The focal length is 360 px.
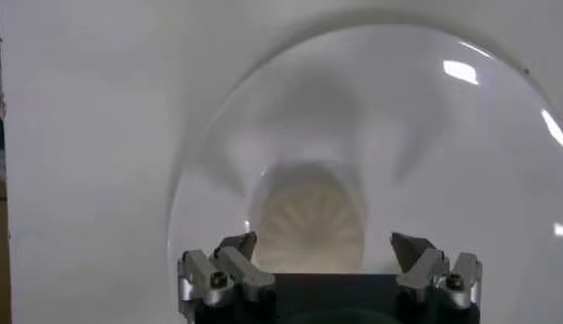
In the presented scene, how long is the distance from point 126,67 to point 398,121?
0.205m

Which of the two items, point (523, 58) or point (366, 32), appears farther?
point (523, 58)

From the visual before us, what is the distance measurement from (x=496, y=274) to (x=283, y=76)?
8.96 inches

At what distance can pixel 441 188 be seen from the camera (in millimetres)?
274

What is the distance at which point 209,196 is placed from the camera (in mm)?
260

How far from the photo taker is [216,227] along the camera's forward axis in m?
0.263

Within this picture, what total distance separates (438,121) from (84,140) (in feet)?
0.865

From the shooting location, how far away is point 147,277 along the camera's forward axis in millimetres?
270

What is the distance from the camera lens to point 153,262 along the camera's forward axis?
0.270 m

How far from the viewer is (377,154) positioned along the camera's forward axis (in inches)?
10.71

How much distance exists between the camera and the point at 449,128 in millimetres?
272

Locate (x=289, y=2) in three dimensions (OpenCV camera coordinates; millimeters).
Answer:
(6, -122, 274)

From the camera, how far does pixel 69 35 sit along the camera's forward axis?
270 mm

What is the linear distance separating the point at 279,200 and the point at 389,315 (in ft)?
0.465

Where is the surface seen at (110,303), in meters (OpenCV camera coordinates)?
(-0.123, 0.102, 0.269)
